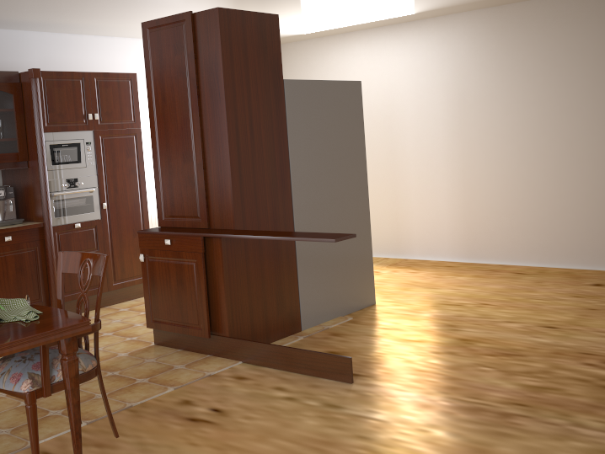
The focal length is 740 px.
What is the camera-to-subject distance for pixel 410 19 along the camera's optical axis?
24.1 ft

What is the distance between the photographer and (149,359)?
4842 mm

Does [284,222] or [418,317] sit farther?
[418,317]

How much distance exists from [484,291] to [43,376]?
162 inches

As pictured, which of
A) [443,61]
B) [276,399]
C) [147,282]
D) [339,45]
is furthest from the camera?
[339,45]

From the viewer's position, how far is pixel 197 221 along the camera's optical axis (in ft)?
16.1

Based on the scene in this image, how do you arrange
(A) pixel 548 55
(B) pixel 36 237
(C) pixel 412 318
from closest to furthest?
1. (C) pixel 412 318
2. (B) pixel 36 237
3. (A) pixel 548 55

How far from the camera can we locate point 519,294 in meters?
5.90

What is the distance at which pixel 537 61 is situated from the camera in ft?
22.0

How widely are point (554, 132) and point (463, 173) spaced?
1004 millimetres

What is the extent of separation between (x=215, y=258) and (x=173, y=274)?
36 cm

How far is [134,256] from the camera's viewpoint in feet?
22.0

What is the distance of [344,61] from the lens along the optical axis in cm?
807

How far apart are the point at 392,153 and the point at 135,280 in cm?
296

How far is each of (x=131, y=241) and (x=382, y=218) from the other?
2.76 m

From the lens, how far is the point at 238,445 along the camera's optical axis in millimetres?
3415

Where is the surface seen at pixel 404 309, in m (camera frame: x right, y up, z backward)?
(0.77, -0.62, -5.69)

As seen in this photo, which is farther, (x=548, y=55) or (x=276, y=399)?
(x=548, y=55)

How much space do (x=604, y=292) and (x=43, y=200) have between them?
4.45 meters

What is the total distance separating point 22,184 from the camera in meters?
6.14

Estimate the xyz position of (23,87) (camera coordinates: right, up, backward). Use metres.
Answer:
(-2.24, 1.12, -5.95)

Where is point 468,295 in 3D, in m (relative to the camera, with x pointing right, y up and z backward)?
(1.33, -0.54, -6.00)

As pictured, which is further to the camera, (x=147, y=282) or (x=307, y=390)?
(x=147, y=282)
